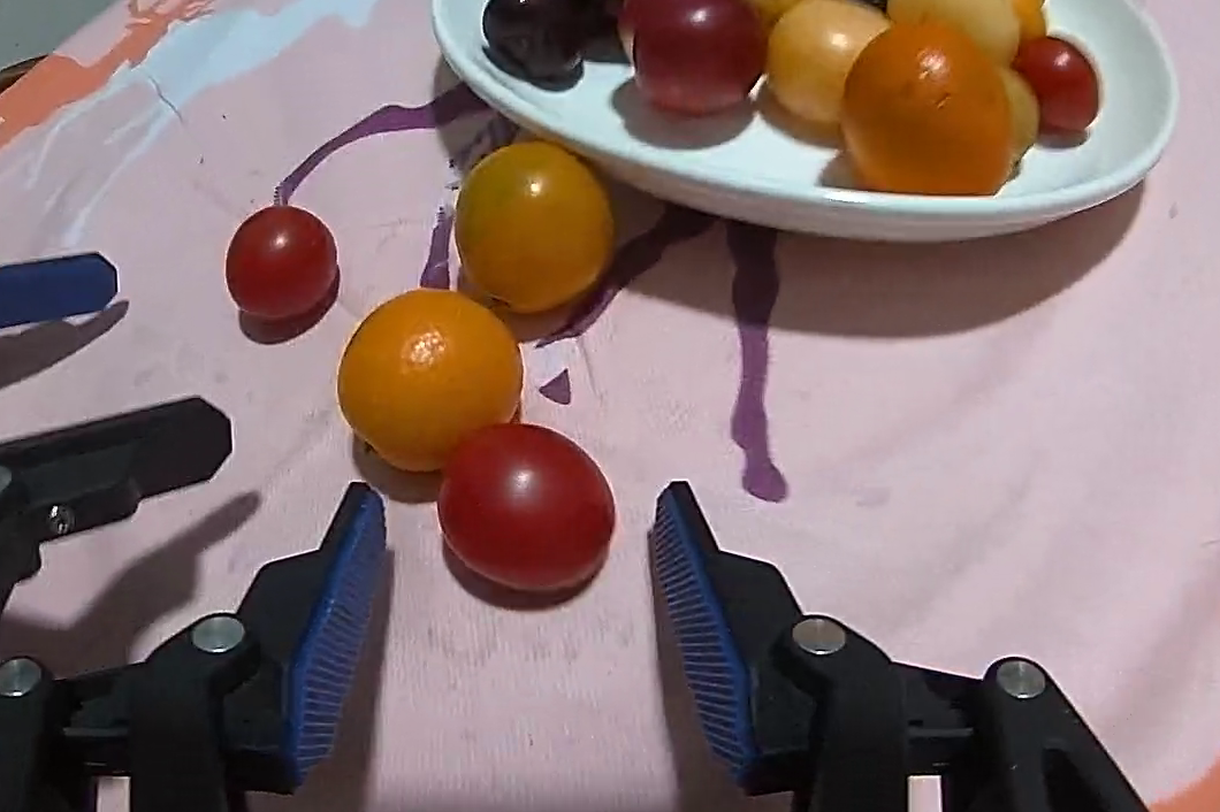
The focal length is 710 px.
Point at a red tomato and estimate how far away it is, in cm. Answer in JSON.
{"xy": [525, 507], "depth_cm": 11.7}
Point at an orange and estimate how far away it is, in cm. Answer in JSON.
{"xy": [429, 378], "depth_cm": 12.9}
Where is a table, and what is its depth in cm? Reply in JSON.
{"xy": [980, 459], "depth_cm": 12.3}
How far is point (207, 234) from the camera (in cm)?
21.2
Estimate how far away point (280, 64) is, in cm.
27.1
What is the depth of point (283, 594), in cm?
8.6
